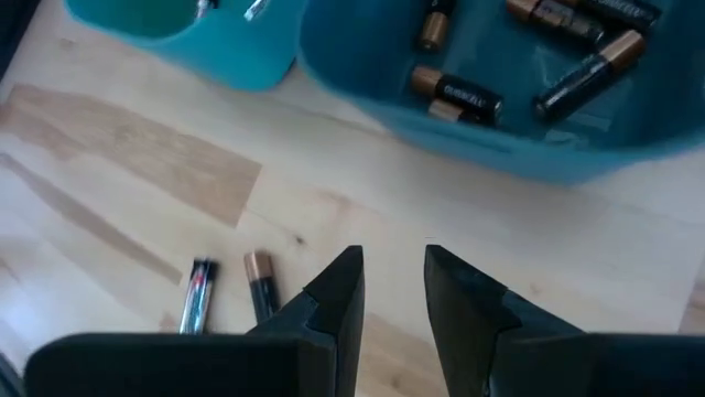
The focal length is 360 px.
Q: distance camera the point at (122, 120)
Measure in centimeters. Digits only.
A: 30.8
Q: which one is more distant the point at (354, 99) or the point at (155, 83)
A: point at (155, 83)
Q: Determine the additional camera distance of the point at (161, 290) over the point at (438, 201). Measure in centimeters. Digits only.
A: 6.1
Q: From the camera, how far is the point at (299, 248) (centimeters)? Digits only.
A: 21.6
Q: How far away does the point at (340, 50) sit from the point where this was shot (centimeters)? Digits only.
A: 16.5
